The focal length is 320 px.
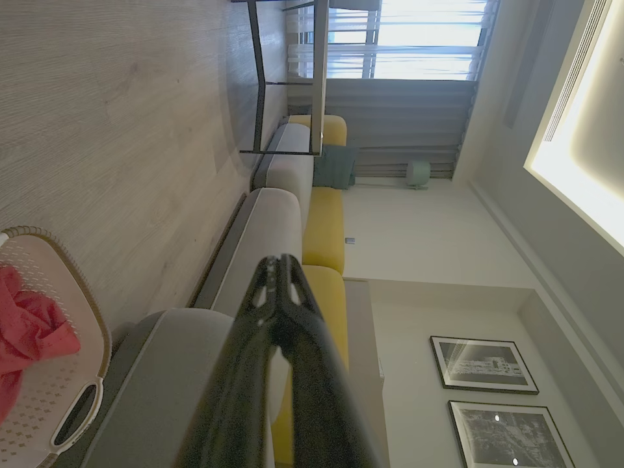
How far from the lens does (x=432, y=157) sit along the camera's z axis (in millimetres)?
4232

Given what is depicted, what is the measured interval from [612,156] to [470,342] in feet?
5.676

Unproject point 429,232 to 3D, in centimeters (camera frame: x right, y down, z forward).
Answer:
(122.0, -2.3, 339.7)

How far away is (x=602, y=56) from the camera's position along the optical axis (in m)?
2.483

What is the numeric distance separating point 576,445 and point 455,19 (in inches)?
156.66

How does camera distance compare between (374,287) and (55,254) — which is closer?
(55,254)

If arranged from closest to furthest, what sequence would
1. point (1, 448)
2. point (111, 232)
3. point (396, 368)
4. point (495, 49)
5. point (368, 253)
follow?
point (1, 448), point (111, 232), point (396, 368), point (368, 253), point (495, 49)

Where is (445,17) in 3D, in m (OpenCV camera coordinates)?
(1.486, -2.418, 3.494)

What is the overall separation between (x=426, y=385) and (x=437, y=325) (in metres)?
0.584

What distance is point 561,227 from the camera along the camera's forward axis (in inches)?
112.94

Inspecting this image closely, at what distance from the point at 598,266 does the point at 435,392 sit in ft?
5.130

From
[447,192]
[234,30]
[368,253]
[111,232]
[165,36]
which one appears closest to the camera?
[111,232]

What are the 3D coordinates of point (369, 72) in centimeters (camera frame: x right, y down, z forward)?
(69.8, -198.1, 384.2)

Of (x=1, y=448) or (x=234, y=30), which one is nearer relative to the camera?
(x=1, y=448)

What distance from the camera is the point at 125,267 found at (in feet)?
2.515

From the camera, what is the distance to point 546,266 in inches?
117.75

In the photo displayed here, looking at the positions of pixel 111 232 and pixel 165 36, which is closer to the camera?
pixel 111 232

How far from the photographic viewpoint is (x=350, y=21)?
3.583m

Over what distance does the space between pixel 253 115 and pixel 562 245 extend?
2.797 metres

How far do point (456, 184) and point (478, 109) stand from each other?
3.212 feet

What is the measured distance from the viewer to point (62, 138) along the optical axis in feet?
1.788

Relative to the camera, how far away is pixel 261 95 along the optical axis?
185.2 cm

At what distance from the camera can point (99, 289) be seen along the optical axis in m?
0.671
